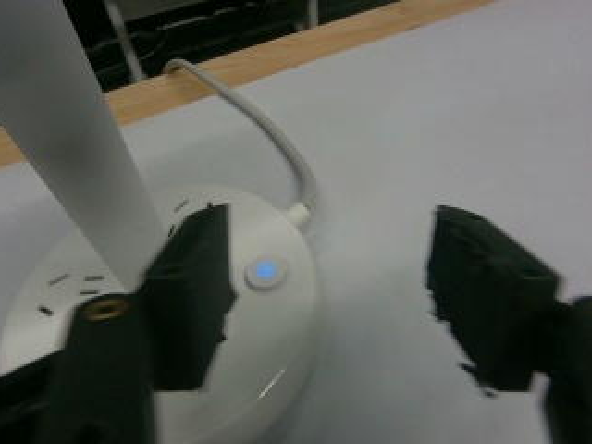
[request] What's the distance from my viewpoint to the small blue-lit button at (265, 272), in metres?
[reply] 0.149 metres
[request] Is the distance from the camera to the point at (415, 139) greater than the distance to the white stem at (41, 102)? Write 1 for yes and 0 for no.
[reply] 1
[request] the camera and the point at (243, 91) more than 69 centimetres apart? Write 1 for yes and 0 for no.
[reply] 0
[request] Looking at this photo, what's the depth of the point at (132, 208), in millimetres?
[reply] 113 millimetres
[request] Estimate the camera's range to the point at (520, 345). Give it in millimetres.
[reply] 74 millimetres
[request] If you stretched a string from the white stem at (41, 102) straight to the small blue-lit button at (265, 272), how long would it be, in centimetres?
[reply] 8.9 centimetres
